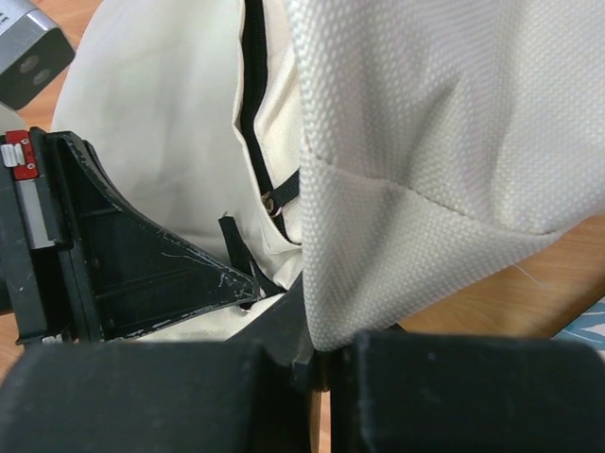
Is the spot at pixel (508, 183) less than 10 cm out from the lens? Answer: Yes.
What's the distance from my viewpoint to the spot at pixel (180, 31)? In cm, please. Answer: 28.2 cm.
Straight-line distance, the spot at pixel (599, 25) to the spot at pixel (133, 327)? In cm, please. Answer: 21.0 cm.
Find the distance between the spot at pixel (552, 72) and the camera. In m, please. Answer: 0.084 m.
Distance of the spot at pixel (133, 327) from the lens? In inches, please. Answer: 7.9 in.
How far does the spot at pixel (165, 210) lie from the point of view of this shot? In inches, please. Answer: 10.7 in.
